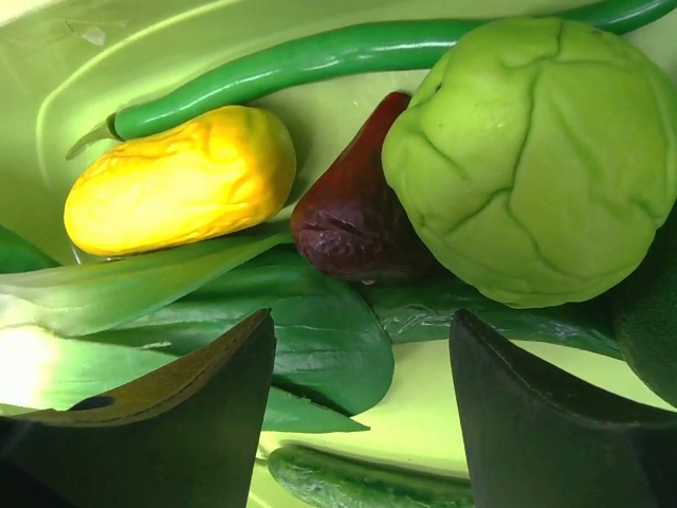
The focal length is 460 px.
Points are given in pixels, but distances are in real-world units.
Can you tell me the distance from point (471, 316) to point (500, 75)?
7.0 centimetres

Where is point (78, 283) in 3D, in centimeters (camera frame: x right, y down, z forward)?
(-9.7, 1.1, 17.7)

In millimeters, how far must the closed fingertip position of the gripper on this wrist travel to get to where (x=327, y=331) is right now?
23

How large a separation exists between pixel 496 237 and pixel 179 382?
0.07 m

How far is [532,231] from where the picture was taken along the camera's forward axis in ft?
0.31

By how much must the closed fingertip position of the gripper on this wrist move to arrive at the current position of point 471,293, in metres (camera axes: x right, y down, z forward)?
(0.037, -0.007, 0.001)

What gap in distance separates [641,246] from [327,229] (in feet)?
0.27

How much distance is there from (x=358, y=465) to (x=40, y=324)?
0.17 meters

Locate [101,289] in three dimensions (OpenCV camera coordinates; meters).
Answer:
(-0.086, 0.013, 0.172)

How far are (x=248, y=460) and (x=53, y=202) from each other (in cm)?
18.8

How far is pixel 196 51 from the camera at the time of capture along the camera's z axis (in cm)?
16.3

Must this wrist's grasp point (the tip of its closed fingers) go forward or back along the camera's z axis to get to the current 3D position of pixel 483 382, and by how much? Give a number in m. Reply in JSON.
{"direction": "back", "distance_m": 0.046}

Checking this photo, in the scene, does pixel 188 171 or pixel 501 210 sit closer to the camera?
pixel 501 210

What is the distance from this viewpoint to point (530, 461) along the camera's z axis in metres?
0.07

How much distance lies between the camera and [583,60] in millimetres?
86

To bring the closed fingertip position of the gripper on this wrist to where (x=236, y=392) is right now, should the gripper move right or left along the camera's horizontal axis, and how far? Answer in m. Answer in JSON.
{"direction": "left", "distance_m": 0.031}

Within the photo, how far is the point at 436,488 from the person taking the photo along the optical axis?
0.23 m

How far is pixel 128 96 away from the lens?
0.20 m

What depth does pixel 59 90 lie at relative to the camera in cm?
19.3

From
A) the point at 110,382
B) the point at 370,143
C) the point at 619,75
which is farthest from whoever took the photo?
the point at 110,382

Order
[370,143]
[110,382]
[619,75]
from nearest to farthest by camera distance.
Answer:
[619,75]
[370,143]
[110,382]

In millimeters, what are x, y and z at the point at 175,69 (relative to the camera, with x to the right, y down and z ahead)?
(-61, -69, 176)

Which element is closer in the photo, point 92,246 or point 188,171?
point 188,171

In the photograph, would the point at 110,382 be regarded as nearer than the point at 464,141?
No

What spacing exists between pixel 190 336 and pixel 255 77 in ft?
0.30

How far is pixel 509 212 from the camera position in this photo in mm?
93

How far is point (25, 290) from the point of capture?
0.591 feet
